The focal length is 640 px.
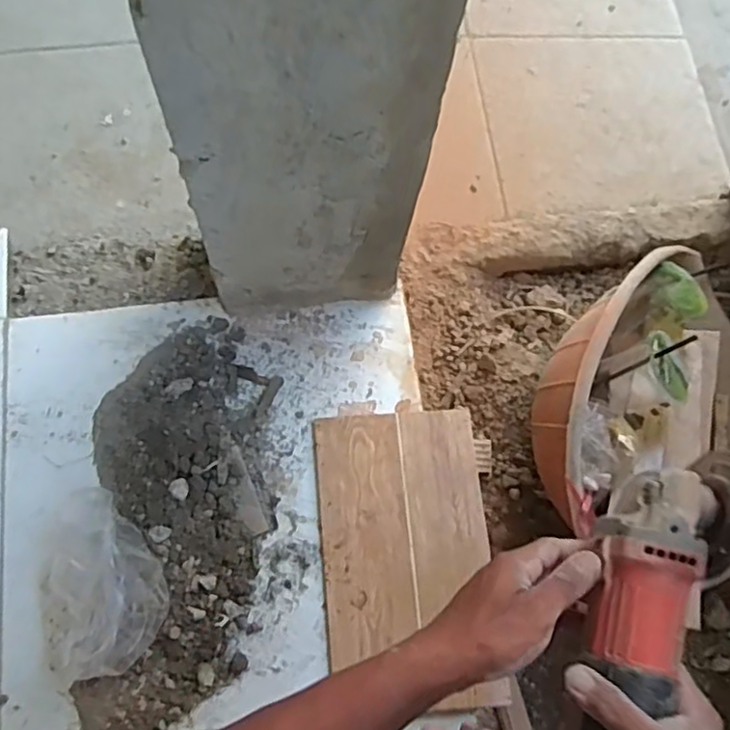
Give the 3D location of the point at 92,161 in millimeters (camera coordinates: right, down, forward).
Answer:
(-416, -308, 972)

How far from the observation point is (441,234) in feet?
3.306

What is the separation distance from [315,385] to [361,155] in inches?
11.66

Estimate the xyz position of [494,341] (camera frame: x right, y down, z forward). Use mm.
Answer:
(189, -32, 979)

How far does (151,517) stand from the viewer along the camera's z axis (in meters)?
0.676

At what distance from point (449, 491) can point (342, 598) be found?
0.171 meters

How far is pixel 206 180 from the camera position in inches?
22.27

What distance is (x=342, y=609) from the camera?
0.682 m

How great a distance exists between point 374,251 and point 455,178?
0.395m

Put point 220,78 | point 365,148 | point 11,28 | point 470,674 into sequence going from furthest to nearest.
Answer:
point 11,28 → point 365,148 → point 220,78 → point 470,674

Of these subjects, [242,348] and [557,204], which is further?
[557,204]

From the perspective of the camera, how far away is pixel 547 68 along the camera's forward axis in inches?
46.18

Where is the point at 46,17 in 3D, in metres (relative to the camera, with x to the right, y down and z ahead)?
(-0.532, -0.576, 1.079)

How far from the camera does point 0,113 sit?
990 mm

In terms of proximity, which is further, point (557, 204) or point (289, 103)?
point (557, 204)

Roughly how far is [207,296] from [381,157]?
13.38 inches

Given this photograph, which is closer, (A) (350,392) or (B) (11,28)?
(A) (350,392)

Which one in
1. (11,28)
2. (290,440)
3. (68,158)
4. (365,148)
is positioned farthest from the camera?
(11,28)

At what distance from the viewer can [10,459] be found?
2.345 ft

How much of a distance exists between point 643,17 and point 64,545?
128.9 centimetres

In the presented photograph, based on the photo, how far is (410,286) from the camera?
38.23 inches

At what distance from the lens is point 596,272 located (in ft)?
3.508

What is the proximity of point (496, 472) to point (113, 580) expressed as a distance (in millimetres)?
540
